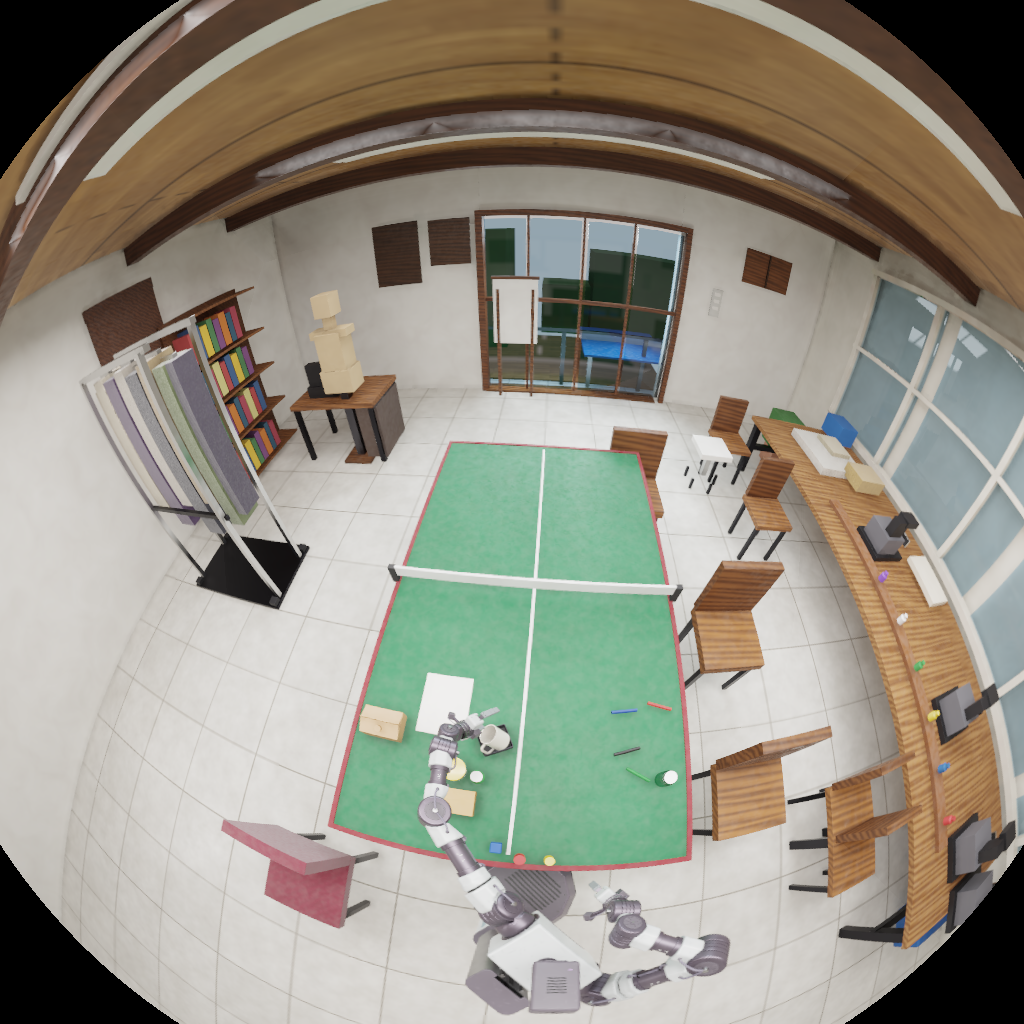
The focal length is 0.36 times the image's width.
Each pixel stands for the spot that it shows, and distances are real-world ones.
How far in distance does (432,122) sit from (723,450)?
3713mm

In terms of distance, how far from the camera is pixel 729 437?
3528 millimetres

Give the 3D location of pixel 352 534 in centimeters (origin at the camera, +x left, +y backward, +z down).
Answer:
(149.0, -321.7, 21.0)

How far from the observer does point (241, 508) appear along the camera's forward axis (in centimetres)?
209.5

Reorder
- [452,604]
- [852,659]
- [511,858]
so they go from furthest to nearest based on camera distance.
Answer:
[852,659] > [452,604] > [511,858]

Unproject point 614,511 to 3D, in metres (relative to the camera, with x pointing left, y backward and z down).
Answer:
(-0.666, -2.329, -0.003)

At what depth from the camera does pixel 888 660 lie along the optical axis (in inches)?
53.31

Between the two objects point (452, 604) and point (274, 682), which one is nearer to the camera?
point (452, 604)

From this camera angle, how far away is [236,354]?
3.15 metres

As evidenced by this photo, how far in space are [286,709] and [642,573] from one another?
8.447 ft

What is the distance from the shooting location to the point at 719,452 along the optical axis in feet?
10.76

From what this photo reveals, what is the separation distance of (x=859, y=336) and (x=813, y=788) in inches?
188.25

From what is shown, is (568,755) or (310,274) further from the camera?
(310,274)

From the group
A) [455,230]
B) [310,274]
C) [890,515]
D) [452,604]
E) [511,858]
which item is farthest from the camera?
[310,274]

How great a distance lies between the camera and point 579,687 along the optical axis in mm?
1528

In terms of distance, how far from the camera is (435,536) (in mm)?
2190

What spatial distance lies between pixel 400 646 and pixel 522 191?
4.78 m

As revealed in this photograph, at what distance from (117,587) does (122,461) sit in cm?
145.8

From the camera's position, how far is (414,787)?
1.19 metres

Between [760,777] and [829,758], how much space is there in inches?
45.32

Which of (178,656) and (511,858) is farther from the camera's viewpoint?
(178,656)

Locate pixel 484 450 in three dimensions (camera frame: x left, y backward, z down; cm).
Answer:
(21.3, -281.3, -47.5)

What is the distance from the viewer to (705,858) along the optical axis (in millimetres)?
1290
